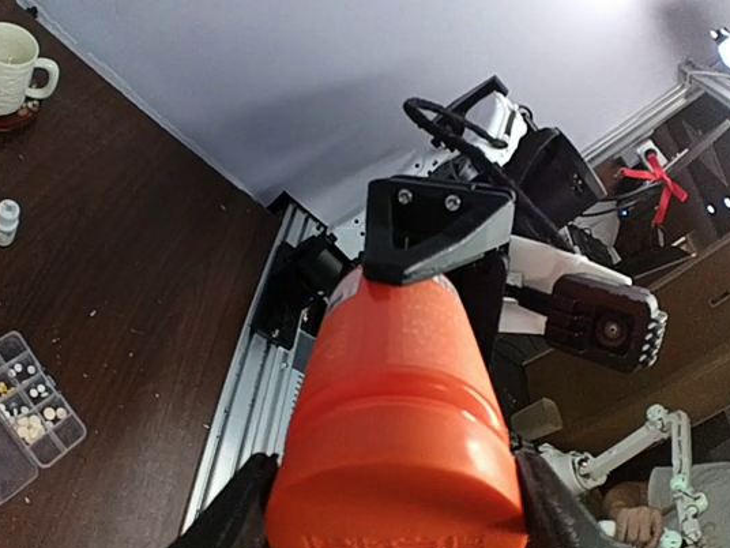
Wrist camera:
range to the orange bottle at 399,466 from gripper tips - 2.9cm
